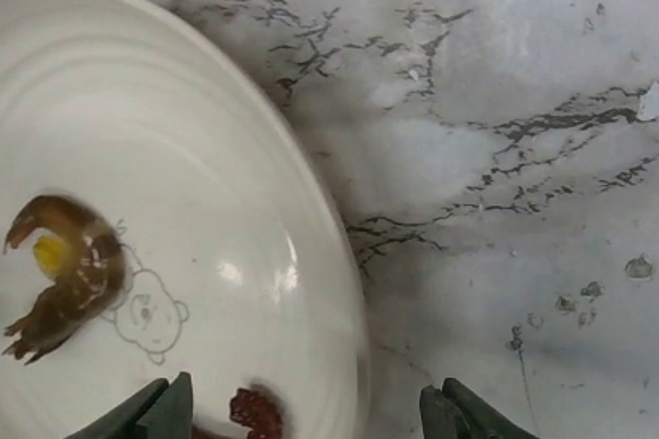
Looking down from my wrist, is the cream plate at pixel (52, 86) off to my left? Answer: yes
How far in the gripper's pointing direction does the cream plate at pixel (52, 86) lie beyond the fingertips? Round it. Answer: 11 centimeters
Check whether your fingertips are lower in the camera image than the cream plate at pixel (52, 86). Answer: yes
